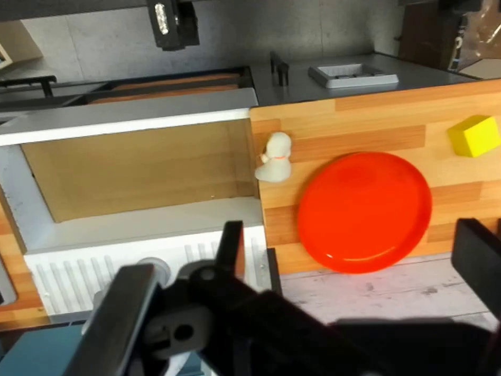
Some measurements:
In the depth comparison of the orange plate at pixel (363, 211) and the plush toy at pixel (276, 158), the closer one is the plush toy.
The orange plate at pixel (363, 211) measures 176 millimeters across.
The actual distance between the yellow block at pixel (475, 135) and the plush toy at pixel (276, 158) is close to 239 millimeters.
The actual distance between the orange plate at pixel (363, 211) and the counter at pixel (369, 114) is close to 130 millimeters.
The camera is separated from the counter at pixel (369, 114) by 481 millimeters.
